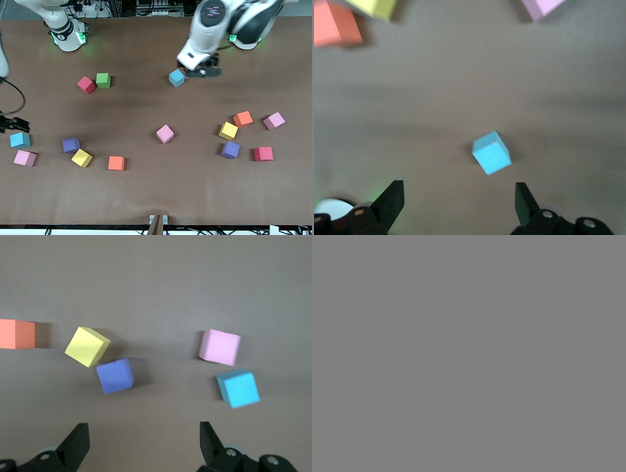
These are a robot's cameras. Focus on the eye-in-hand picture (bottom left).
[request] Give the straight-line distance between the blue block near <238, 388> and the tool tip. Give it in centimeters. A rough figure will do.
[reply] 29 centimeters
